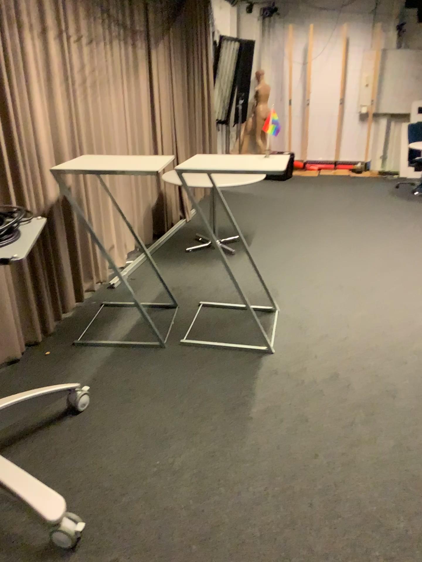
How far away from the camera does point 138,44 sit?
411 cm

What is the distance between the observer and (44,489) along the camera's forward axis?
1.66m

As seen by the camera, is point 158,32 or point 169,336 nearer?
point 169,336

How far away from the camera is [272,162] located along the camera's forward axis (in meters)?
2.45

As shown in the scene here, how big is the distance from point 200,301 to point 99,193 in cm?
115

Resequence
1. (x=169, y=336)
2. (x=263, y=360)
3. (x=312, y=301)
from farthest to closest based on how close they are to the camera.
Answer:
1. (x=312, y=301)
2. (x=169, y=336)
3. (x=263, y=360)

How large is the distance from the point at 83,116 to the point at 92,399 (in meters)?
2.00

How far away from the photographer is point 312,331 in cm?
306

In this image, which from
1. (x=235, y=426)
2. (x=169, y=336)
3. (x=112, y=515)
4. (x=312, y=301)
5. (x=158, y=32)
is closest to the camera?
(x=112, y=515)

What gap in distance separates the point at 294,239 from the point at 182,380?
2.68m

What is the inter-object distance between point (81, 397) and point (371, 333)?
184cm

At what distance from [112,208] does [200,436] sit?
2296 mm

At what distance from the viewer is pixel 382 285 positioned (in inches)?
147

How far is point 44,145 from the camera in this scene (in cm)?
289

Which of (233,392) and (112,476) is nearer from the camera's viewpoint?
(112,476)

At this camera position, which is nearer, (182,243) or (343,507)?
(343,507)

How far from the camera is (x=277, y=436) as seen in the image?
214 centimetres

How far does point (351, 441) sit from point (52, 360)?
67.7 inches

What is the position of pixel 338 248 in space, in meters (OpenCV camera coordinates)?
(1.27, -0.27, 4.61)

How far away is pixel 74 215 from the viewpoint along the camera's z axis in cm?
327

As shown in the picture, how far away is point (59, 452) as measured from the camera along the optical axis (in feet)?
6.82

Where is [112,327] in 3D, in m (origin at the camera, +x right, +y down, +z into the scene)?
(-0.66, 0.35, 3.14)

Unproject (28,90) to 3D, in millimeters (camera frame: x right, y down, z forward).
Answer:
(-1036, -1056, 2660)
